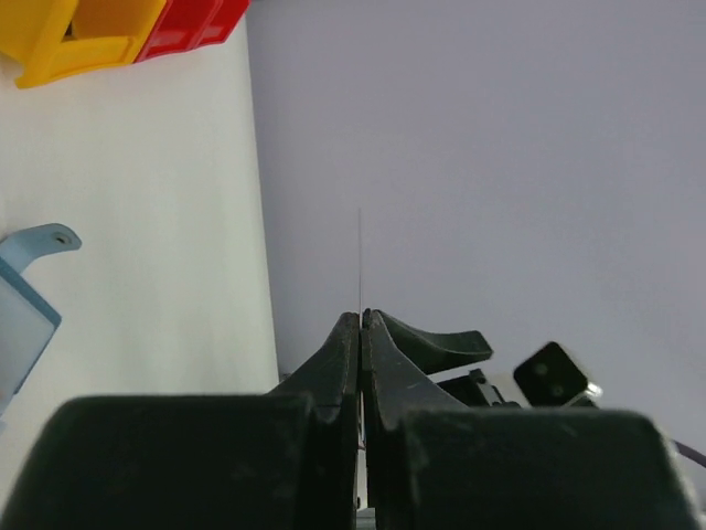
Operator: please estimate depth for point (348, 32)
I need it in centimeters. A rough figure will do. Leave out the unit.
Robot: 78
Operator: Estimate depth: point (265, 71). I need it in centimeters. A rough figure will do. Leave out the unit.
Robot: 80
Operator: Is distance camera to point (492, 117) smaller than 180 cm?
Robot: Yes.
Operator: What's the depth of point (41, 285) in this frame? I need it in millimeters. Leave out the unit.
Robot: 286
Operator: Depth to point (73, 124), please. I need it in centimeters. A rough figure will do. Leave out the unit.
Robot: 33
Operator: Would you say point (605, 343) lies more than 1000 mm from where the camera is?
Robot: No.
